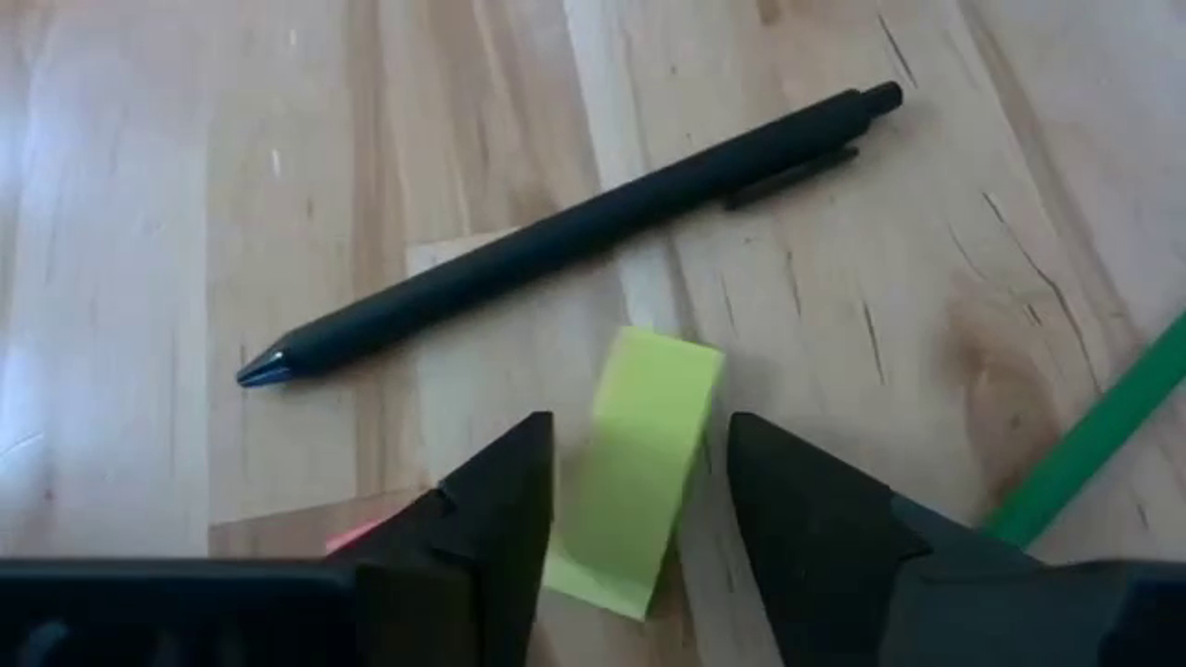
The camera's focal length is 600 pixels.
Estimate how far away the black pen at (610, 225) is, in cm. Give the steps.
Real span ≈ 14.6 cm
Endpoints: (239, 383), (901, 103)
Span in pixels = √((901 - 239)² + (383 - 103)²) = 719 px
Depth = focal length × real span / span in pixels = 600 × 14.6 / 719 = 12.2 cm
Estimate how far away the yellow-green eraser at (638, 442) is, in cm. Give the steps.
Real span ≈ 4.5 cm
Endpoints: (587, 601), (672, 339)
Span in pixels = √((672 - 587)² + (601 - 339)²) = 275 px
Depth = focal length × real span / span in pixels = 600 × 4.5 / 275 = 9.8 cm
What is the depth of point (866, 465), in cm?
11.1
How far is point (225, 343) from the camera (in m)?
0.126
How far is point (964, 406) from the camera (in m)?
0.113
